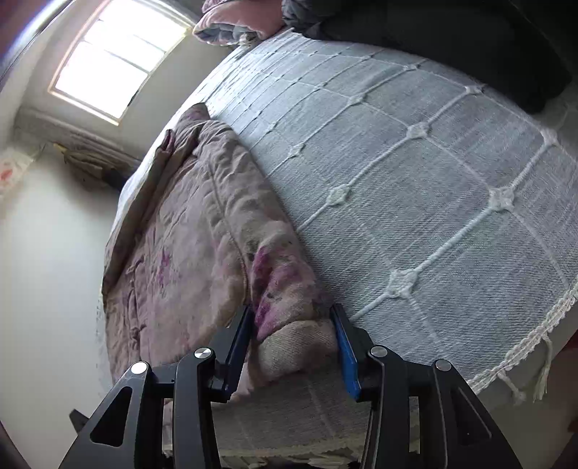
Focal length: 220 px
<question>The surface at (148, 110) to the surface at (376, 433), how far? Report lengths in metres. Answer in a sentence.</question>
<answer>My estimate is 2.887m.</answer>
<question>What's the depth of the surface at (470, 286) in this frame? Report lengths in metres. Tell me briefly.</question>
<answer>Approximately 0.075m.</answer>
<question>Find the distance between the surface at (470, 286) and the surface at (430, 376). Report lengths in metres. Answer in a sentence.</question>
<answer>My estimate is 0.045m.</answer>
